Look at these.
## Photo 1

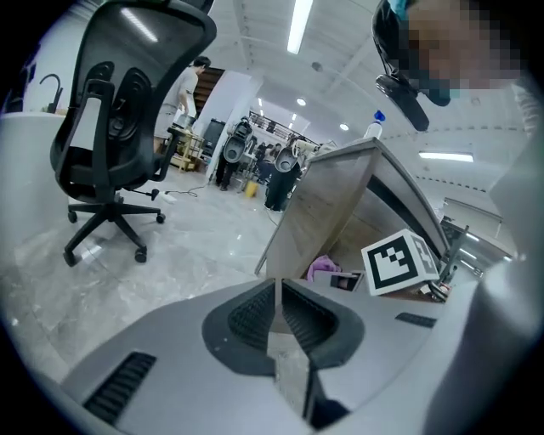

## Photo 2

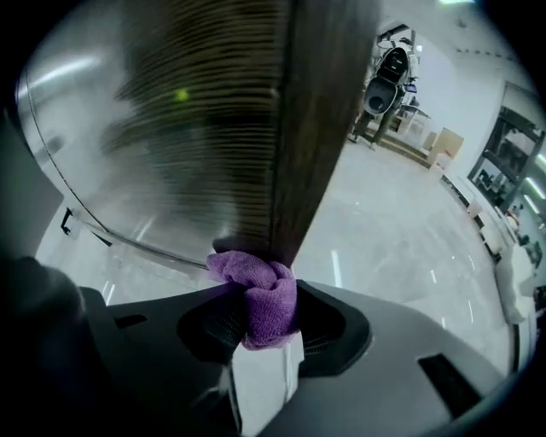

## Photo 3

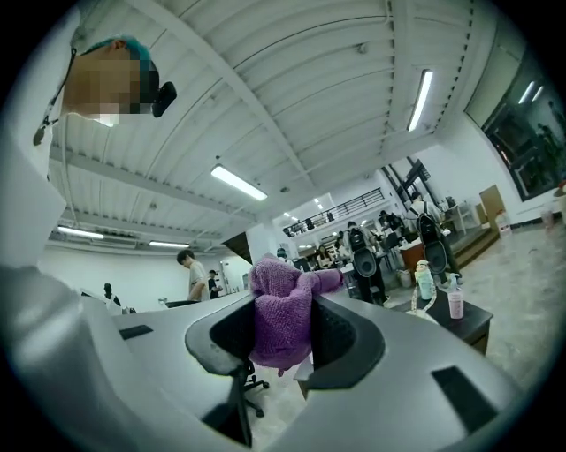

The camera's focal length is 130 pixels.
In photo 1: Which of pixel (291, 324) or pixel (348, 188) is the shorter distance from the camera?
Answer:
Pixel (291, 324).
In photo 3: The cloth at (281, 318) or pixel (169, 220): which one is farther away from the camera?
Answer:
Pixel (169, 220).
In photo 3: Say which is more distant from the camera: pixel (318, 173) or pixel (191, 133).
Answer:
Pixel (318, 173).
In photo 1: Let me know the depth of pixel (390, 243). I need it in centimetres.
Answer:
About 12.7 cm.
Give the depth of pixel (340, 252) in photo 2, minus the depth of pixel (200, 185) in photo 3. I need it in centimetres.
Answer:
-172.3 cm.
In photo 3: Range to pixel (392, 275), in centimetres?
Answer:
About 230.8 cm.
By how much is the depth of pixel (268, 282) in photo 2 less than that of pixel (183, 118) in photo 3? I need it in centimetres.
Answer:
92.1 cm.
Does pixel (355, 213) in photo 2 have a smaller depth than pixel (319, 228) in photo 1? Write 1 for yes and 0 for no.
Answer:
0
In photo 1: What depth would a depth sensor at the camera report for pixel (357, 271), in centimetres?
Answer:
About 15.5 cm.
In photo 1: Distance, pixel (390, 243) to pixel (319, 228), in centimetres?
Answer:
About 17.7 cm.
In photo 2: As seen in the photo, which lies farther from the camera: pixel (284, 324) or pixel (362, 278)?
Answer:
Pixel (362, 278).
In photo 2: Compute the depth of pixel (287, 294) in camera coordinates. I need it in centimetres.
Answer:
About 8.7 cm.
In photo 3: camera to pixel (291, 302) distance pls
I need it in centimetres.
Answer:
About 8.1 cm.
